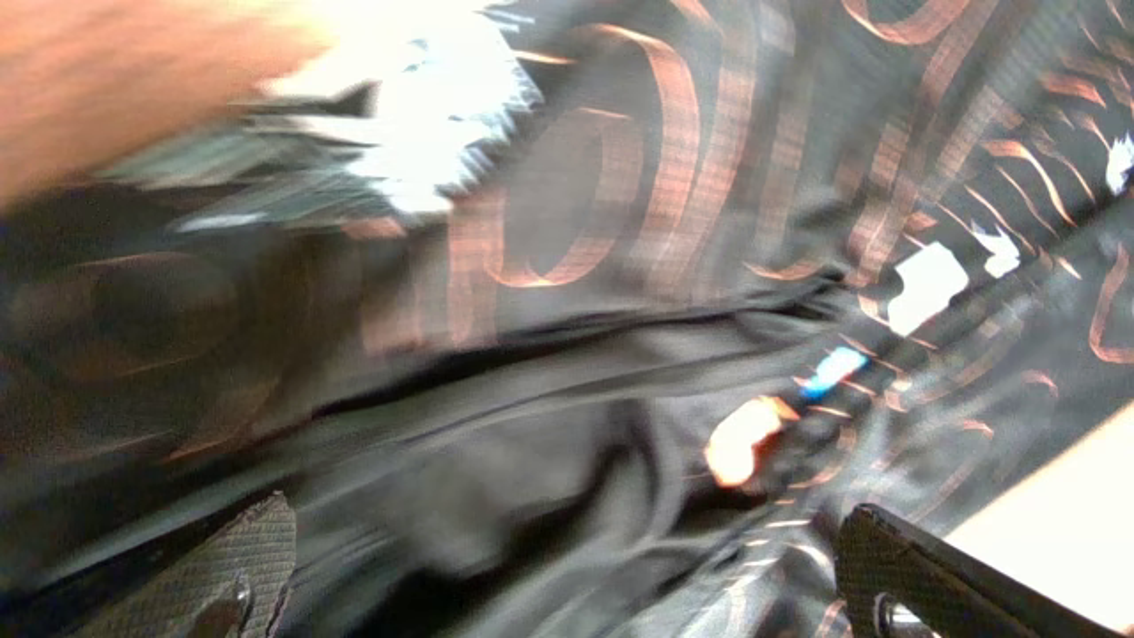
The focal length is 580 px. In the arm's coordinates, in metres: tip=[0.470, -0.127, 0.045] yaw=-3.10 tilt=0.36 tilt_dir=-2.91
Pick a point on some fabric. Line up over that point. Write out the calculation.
Fabric: pixel (470, 378)
Going straight down, the gripper lands at: (494, 390)
Offset right in the image ≈ -0.005 m
Offset up in the image ≈ 0.004 m
Image right, in the arm's axes = (cos(yaw), sin(yaw)) = (cos(-3.10), sin(-3.10)) = (-0.999, -0.042)
Image up, in the arm's axes = (-sin(yaw), cos(yaw)) = (0.042, -0.999)
Move = offset right × image right + offset up × image up = -0.005 × (-0.999, -0.042) + 0.004 × (0.042, -0.999) = (0.005, -0.004) m
New position = tip + move = (0.470, -0.127) + (0.005, -0.004) = (0.475, -0.131) m
Distance to move = √(0.005² + (-0.004)²) = 0.006 m
Lined up before the move (within 0.02 m)? 0.006 < 0.02, so yes
